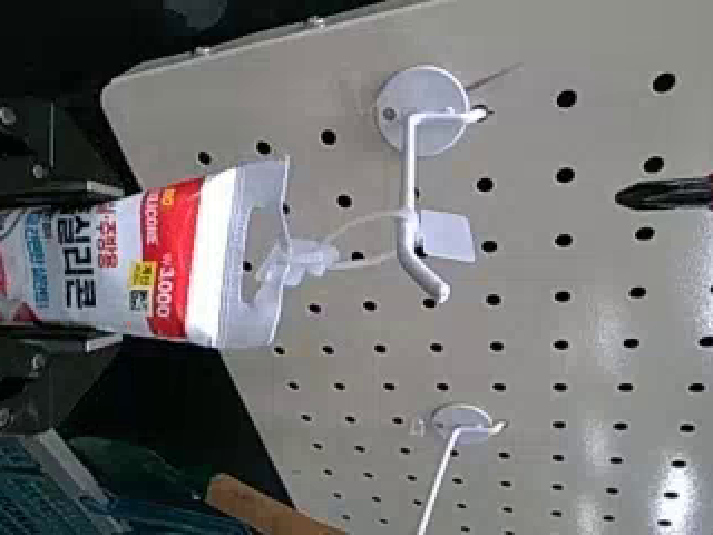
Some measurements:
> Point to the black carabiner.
No black carabiner in this image
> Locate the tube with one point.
(168, 264)
